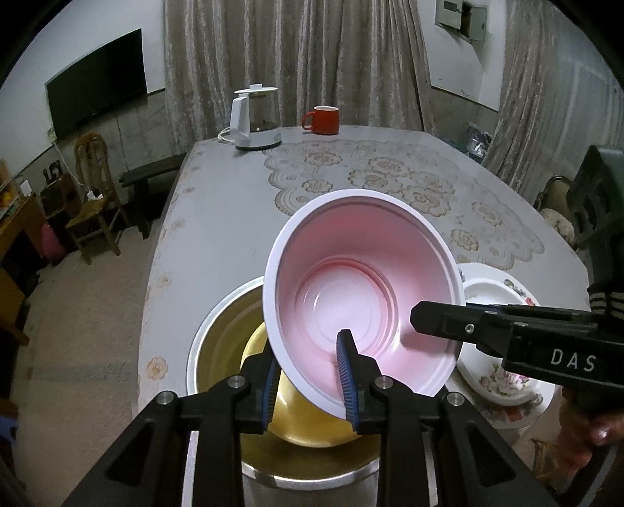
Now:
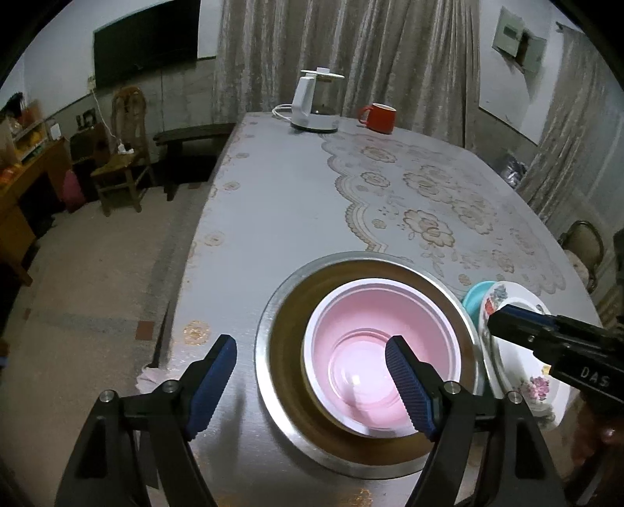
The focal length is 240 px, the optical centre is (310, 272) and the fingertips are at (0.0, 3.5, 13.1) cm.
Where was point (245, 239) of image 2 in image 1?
[190, 275]
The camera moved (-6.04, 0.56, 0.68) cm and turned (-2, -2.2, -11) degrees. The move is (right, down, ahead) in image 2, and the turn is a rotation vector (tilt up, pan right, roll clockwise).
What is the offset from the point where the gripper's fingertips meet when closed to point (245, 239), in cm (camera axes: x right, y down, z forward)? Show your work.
Match in image 1: (190, 275)
Lens distortion: too large to triangulate
Depth ≈ 27.4 cm
Right of the camera ≈ -7.6 cm
Down from the camera ≈ -3.9 cm
Offset = (right, down, depth) - fingertips = (-7.6, -3.9, 27.4) - (0.0, 3.5, 13.1) = (-7.6, -7.4, 14.3) cm
Between the fingers? no
